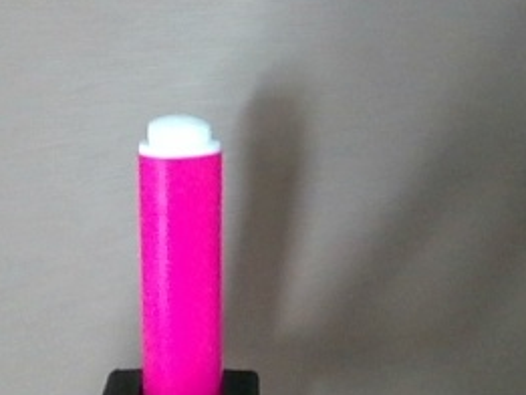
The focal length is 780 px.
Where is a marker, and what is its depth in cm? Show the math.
Location: (178, 277)
Opposite edges: (142, 357), (220, 357)
Size in pixels = 220 - 142 = 78 px
Actual size ~ 1.5 cm
Depth = focal length * actual size / size in pixels = 780 * 1.5 / 78 = 15.0 cm
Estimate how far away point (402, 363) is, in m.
0.181
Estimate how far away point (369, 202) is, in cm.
17.9
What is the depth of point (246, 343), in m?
0.186
